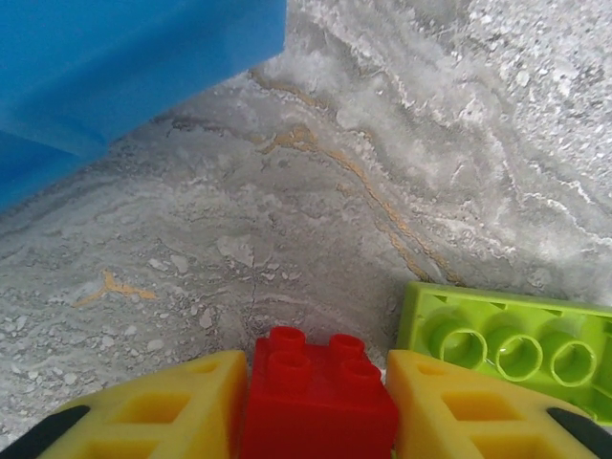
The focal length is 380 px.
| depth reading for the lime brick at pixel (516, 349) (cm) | 10.5 |
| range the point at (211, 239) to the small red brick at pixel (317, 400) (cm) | 5.0 |
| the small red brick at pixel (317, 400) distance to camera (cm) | 7.6 |
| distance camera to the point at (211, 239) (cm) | 10.1 |
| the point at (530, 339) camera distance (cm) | 10.0 |
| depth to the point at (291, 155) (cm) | 10.1 |
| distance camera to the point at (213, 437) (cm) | 6.6 |
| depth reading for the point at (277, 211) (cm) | 10.2 |
